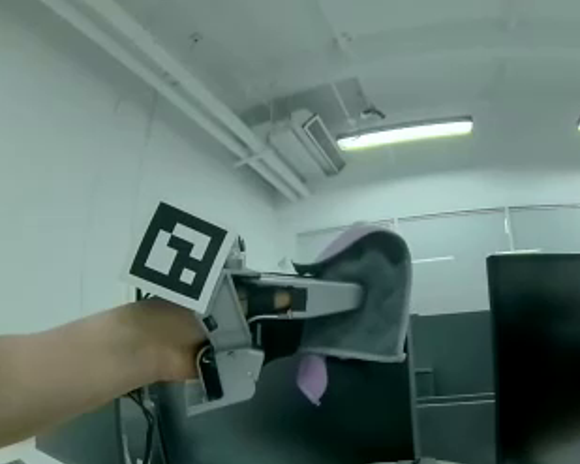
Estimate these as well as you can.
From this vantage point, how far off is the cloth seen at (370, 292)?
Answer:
0.3 metres
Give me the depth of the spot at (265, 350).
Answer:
0.3 metres
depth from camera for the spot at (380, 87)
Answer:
2.9 metres
